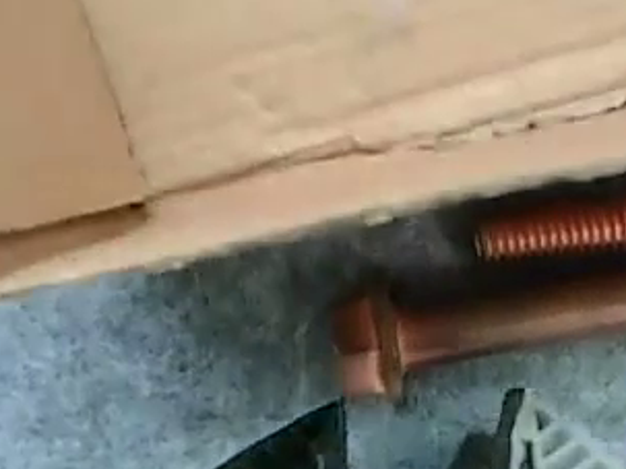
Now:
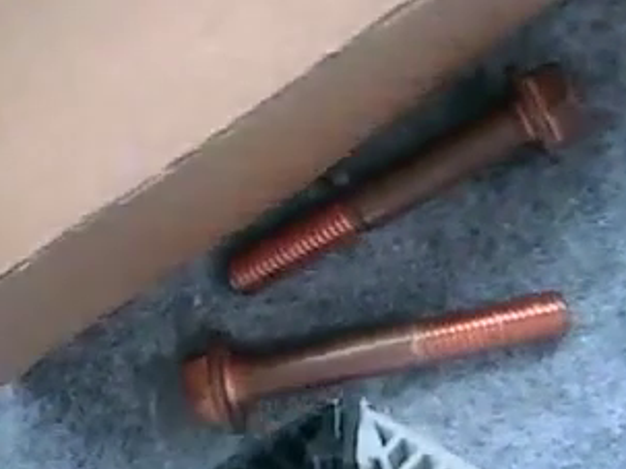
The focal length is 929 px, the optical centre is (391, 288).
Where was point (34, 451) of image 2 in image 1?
[125, 330]
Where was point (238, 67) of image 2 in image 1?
out of view
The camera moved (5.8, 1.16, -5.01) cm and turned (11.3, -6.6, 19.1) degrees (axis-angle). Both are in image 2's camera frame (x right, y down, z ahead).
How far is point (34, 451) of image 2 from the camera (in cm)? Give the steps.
Same point in image 1: (125, 330)
Lens distortion: small
Without the rotation = (125, 330) rotated by (-11.3, 6.6, -19.1) degrees = (287, 580)
Parallax in x = 287 − 34 = 253 px
Pixels from centre = 287 − 391 = -104 px
Depth = (focal length × move right − pixels from centre × move ahead) ÷ parallax = (929 × 5.8 − (-104) × (-5.01)) ÷ 253 = (5388.2 − 521.04) ÷ 253 = 4867.16 ÷ 253 = 19.2 cm
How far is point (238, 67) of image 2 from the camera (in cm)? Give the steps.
Same point in image 1: out of view, so can't triangulate
Depth ≈ 18.6 cm
